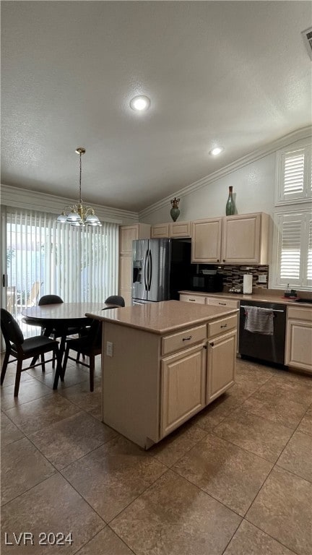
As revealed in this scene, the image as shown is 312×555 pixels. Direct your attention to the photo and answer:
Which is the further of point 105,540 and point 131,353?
point 131,353

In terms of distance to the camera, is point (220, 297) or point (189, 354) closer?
point (189, 354)

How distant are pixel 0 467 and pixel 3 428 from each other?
465mm

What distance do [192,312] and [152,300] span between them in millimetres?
2193

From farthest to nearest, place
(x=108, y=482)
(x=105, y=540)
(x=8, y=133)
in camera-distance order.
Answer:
(x=8, y=133)
(x=108, y=482)
(x=105, y=540)

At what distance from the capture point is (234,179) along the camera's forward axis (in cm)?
432

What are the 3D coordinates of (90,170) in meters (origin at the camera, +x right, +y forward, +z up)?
(-0.92, 3.67, 1.50)

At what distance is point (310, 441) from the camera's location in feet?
6.64

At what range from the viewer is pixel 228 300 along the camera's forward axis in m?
3.75

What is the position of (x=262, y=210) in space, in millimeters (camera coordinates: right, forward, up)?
(1644, 4039, 1031)

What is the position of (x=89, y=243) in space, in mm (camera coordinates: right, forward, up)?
(-1238, 4848, 622)

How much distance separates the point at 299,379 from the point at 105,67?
382 cm

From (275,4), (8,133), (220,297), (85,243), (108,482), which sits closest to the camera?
(108,482)

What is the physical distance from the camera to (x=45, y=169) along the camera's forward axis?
11.4 ft

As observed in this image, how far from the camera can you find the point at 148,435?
6.04ft

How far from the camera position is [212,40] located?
2.16 meters

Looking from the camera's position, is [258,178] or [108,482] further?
[258,178]

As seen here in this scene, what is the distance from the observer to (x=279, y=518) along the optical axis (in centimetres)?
139

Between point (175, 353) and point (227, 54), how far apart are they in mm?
2568

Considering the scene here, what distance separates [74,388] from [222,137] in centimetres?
361

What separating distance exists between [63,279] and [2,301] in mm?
990

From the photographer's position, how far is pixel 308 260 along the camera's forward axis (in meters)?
3.65

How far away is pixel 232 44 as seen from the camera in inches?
86.9
